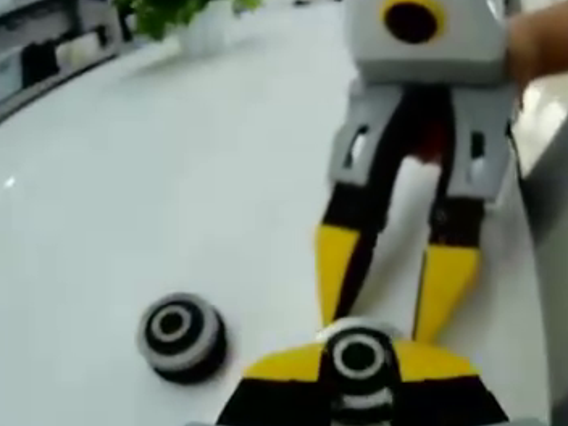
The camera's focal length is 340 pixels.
Input: Check whether the distance from the camera to point column 288, row 252 is below 0.31 meters.
Output: Yep.
Input: Checking: how far is point column 333, row 44 from my camera right now?
Output: 0.647 meters.
Input: Roughly how far is point column 310, row 304 from point column 423, row 12 in the actual scene?
Output: 0.146 meters.
Input: Point column 276, row 257 and point column 423, row 79: which one is nearer to the camera?
Output: Point column 423, row 79.
Input: Need depth of point column 423, row 12 from the camera.
Output: 0.111 meters.
